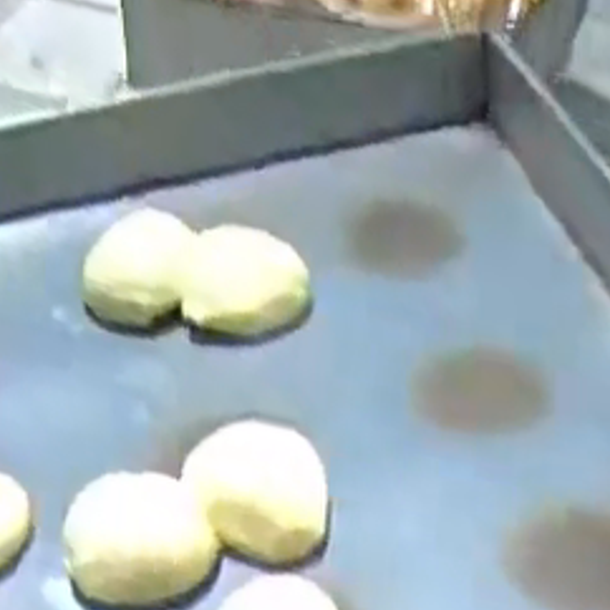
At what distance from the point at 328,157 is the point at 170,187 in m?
0.097

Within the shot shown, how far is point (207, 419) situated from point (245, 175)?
188 millimetres

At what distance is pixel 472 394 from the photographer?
2.491 feet

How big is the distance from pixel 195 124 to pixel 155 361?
0.180 metres

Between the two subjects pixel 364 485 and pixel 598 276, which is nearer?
pixel 364 485

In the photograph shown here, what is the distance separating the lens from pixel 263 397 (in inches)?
30.01

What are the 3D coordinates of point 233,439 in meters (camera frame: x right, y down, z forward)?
(-0.033, 0.062, 0.702)

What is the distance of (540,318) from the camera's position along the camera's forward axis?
0.801m

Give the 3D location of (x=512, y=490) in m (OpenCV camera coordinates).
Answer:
(0.099, 0.088, 0.725)

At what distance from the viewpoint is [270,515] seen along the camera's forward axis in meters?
0.685

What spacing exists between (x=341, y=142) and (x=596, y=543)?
34.5 cm

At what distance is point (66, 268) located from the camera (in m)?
0.843

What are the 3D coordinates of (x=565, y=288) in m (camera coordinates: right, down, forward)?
(0.140, -0.009, 0.823)

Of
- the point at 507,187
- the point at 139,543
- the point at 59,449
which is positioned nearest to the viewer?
the point at 139,543

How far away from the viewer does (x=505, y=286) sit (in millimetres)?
821

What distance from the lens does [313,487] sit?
69.9cm

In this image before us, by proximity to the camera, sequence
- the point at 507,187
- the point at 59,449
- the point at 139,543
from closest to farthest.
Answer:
the point at 139,543 → the point at 59,449 → the point at 507,187

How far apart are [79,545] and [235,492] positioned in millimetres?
73

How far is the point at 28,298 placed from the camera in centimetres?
82.8

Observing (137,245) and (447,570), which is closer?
(447,570)

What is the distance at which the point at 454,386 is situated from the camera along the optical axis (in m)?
0.760

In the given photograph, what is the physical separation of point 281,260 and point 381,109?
169 mm

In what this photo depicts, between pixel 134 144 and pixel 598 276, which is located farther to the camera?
pixel 134 144
